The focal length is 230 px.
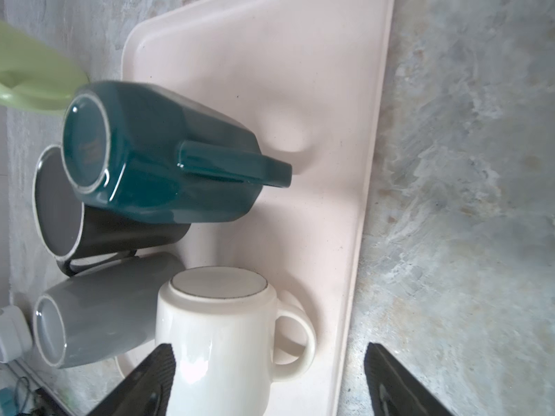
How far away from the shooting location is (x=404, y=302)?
0.160m

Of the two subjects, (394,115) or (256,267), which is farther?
(256,267)

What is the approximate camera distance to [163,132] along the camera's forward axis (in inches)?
4.73

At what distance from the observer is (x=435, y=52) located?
0.508 feet

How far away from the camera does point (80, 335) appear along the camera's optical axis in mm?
156

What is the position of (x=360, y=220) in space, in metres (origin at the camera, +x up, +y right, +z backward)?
(-0.009, 0.060, -0.172)

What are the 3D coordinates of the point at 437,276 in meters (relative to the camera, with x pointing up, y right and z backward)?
(-0.041, 0.103, -0.153)

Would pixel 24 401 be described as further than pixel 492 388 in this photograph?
Yes

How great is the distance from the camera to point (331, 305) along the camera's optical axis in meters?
0.179

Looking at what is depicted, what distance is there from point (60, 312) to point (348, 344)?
21.0 cm

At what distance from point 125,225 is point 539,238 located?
0.264m

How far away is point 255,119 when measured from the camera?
20.8 centimetres

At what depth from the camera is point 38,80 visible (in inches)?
10.39

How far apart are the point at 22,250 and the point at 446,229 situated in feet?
2.290

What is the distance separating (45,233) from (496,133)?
318mm

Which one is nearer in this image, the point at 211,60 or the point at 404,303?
the point at 404,303

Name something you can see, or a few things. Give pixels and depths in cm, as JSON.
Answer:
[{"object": "white mug", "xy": [220, 331], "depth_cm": 13.1}]

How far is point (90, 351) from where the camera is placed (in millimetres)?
162
